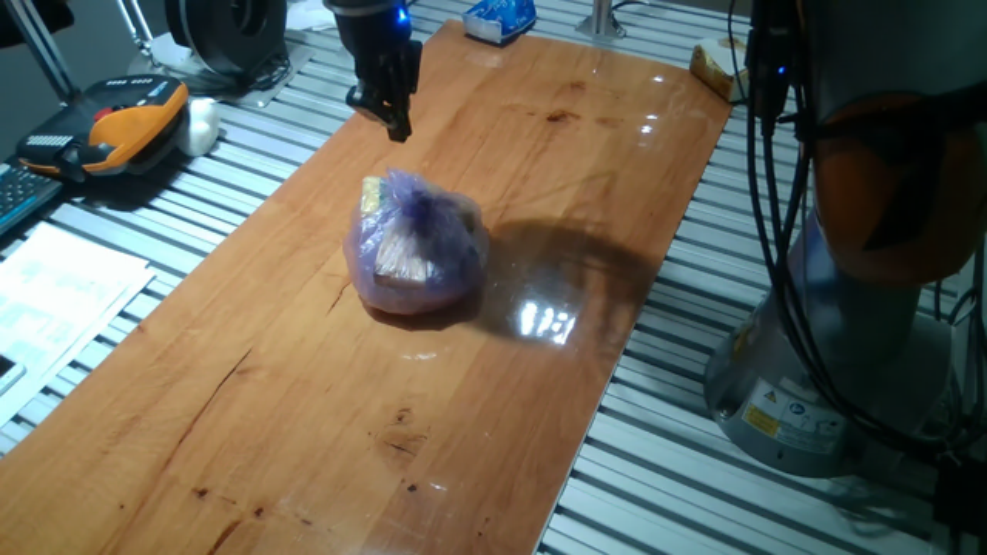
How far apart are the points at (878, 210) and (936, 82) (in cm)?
8.8
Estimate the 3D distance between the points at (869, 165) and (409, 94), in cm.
50.1
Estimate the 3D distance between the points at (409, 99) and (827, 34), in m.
0.47
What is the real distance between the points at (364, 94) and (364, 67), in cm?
2.9
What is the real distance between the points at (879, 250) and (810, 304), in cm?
17.6
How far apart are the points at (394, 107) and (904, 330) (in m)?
0.56
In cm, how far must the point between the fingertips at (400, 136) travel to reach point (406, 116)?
2.7
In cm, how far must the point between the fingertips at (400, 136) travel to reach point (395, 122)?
3.5
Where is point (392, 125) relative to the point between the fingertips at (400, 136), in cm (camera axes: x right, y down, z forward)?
-0.4, -0.5, -3.6
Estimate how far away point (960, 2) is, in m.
0.43
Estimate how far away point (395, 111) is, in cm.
79.4
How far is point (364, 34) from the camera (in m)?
0.71
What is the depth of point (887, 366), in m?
0.65
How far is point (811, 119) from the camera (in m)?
0.51
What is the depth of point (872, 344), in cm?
64.3
